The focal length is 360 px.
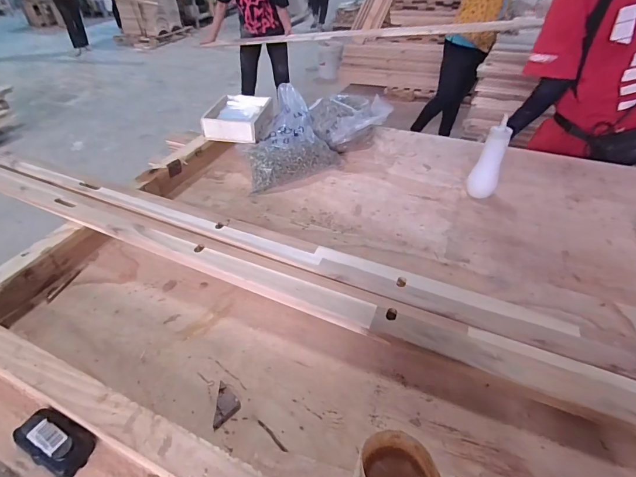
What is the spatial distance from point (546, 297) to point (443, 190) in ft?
1.167

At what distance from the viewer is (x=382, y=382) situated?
52.8 cm

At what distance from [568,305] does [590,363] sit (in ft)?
0.569

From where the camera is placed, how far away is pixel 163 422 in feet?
1.344

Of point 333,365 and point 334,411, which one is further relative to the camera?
point 333,365

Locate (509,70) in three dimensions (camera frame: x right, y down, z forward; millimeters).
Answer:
(985, -867, 1958)

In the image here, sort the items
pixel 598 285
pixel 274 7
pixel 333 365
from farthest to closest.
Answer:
pixel 274 7, pixel 598 285, pixel 333 365

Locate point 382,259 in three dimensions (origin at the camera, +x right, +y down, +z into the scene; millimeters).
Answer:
(126, 44, 729)

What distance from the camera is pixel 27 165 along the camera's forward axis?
78.4 centimetres

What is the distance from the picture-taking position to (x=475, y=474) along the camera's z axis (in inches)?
17.30

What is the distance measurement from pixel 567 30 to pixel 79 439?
1471 mm

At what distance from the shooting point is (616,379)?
47.9 cm

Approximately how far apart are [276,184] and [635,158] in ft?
3.702

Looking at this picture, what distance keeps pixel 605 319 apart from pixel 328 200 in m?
0.564

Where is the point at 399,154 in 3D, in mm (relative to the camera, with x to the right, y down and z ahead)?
(232, -242, 1063)

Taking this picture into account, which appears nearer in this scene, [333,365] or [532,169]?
[333,365]

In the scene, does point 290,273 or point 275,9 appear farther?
point 275,9

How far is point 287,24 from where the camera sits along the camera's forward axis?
2311 mm

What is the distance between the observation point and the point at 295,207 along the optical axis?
0.856 metres

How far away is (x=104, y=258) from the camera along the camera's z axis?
0.713 metres

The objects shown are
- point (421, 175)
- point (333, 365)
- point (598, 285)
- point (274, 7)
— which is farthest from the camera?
point (274, 7)

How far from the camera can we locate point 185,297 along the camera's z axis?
2.108 ft

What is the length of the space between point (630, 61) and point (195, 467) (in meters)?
1.473
